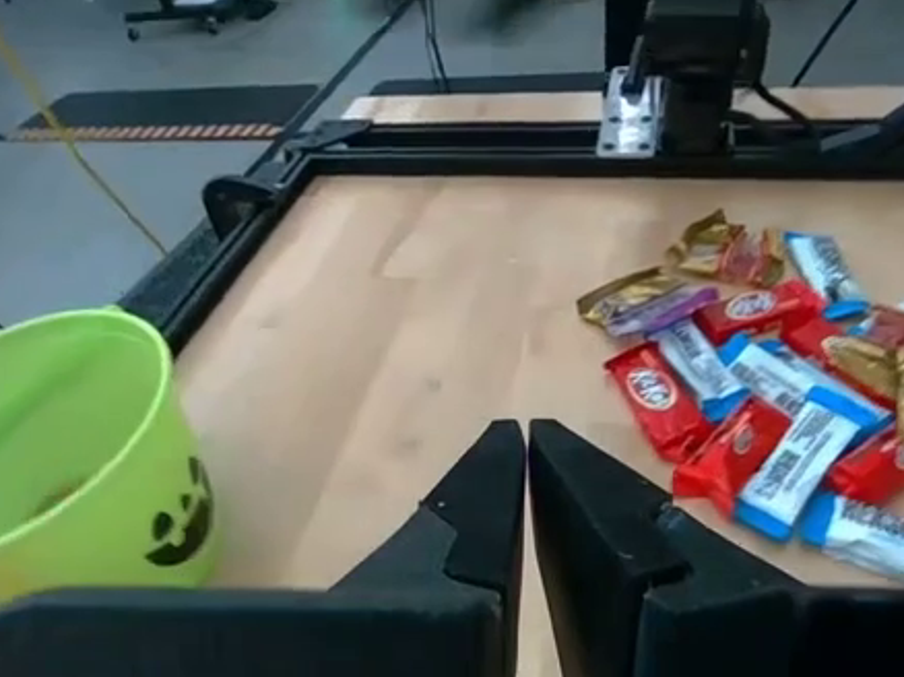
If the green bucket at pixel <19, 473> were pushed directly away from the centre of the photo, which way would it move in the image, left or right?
Left
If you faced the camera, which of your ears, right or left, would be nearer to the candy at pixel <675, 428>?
Left
